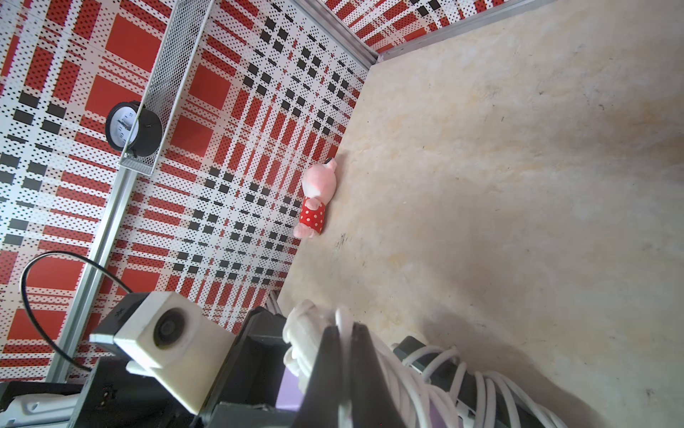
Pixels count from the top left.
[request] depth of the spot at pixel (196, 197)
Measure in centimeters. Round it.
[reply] 61 cm
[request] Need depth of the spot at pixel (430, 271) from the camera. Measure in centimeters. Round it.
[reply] 36 cm
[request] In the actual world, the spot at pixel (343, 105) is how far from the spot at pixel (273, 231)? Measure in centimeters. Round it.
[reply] 43 cm
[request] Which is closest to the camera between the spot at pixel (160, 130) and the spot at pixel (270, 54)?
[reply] the spot at pixel (160, 130)
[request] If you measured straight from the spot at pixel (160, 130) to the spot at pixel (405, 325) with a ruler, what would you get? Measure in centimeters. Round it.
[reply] 56 cm
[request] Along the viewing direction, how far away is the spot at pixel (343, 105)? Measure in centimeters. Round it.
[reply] 75 cm
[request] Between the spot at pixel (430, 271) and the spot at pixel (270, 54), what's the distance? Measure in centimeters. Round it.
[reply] 61 cm
